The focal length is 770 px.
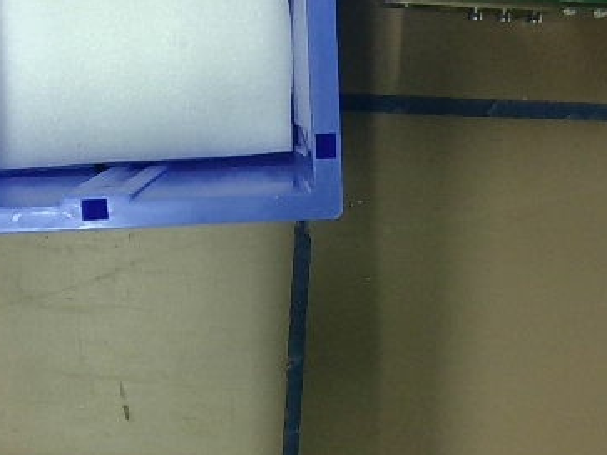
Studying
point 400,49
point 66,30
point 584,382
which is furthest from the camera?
point 584,382

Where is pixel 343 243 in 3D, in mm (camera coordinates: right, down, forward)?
(24, 9, 462)

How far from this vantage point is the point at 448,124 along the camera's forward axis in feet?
1.489

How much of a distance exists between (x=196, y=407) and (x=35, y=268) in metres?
0.130

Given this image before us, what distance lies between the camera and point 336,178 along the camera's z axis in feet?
1.032

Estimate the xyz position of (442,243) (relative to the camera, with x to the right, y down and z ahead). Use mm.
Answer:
(82, 9, 465)

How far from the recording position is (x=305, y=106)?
1.117ft

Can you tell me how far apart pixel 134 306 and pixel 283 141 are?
0.140 metres

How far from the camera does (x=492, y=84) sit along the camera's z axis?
1.480ft

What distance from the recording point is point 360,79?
44.7cm

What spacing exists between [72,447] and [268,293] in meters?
0.158

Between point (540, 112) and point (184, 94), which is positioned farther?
point (540, 112)

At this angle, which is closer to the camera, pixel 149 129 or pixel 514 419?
pixel 149 129

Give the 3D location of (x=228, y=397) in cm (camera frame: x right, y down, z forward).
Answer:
(-4.7, 10.5, 47.5)

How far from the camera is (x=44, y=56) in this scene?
1.313 feet

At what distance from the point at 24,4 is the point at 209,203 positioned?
0.173m

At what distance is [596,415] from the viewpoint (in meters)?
0.488

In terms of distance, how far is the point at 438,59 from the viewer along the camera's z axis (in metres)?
0.447

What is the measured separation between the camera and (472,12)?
1.349 ft

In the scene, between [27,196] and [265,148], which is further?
[265,148]

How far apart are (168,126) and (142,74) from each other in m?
0.030

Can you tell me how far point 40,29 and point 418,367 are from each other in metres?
0.292

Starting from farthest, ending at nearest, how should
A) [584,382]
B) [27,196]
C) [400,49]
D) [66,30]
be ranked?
[584,382]
[400,49]
[66,30]
[27,196]
